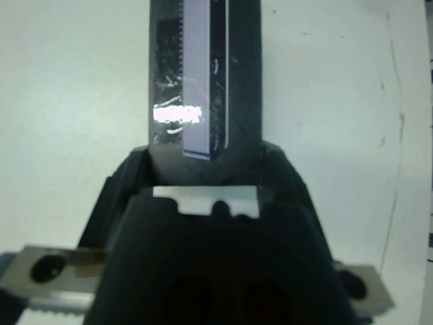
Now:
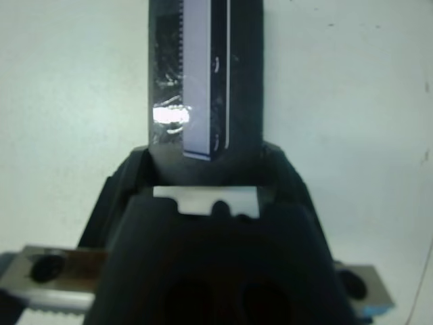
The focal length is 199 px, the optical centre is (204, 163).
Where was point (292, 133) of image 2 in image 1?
[274, 107]
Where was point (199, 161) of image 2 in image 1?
moved
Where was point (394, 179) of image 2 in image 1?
[355, 151]
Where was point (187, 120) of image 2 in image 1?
moved
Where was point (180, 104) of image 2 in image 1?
moved
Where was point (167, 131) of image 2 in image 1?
moved
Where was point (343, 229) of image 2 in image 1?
[313, 189]
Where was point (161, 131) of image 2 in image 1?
moved
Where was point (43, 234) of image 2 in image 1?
[56, 177]
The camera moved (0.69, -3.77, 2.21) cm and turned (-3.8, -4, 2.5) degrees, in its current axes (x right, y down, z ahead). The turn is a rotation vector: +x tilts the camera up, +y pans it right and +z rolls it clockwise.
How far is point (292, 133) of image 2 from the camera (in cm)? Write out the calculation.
Same point in image 1: (274, 107)
Lens distortion: small
Without the rotation = (274, 107) rotated by (3.8, 4, -2.5) degrees = (289, 87)
Shift in y = 87 - 133 = -46 px
Pixels from centre = 87 - 163 = -76 px
Depth = (focal length * move down - pixels from centre * move ahead) / shift = (199 * (-3.77) - (-76) * 2.21) / (-46) = (-750.23 - (-167.96)) / (-46) = -582.27 / (-46) = 12.7 cm
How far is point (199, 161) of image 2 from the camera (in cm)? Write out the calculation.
Same point in image 1: it moved, so can't triangulate
Depth ~ 9.8 cm
